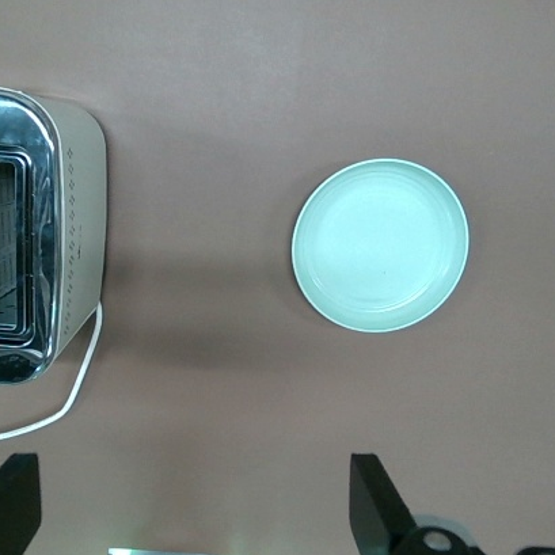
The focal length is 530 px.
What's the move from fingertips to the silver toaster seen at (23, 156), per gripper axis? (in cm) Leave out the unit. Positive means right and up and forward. -15.2, +12.5, +25.7
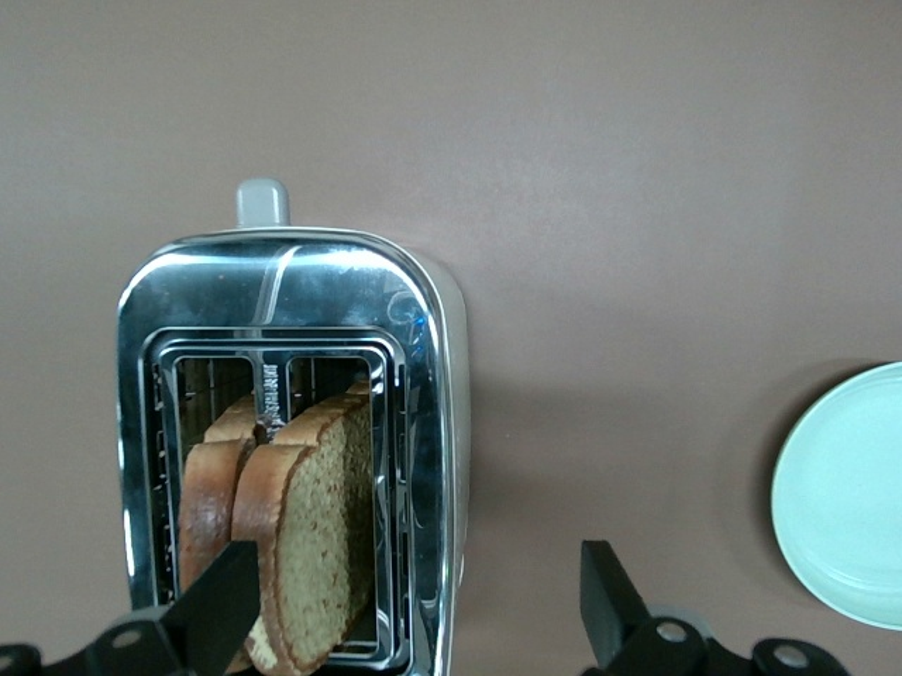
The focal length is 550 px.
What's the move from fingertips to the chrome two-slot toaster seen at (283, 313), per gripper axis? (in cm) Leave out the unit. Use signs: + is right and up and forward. -6.3, +6.9, +7.4
